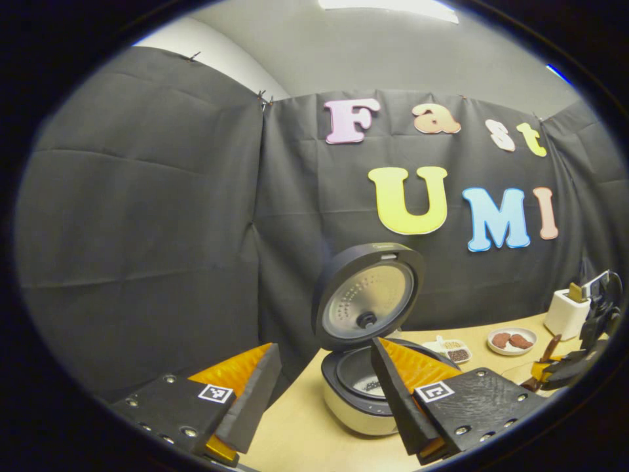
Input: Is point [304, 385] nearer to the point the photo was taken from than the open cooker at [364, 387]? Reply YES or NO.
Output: NO
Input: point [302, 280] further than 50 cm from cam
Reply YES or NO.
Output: YES
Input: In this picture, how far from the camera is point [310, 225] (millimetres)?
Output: Close to 921 mm.
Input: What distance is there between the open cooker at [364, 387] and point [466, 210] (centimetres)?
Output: Straight line: 86.9 cm.
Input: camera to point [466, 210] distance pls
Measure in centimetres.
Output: The depth is 74.6 cm.
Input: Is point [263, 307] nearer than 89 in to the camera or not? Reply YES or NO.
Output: YES
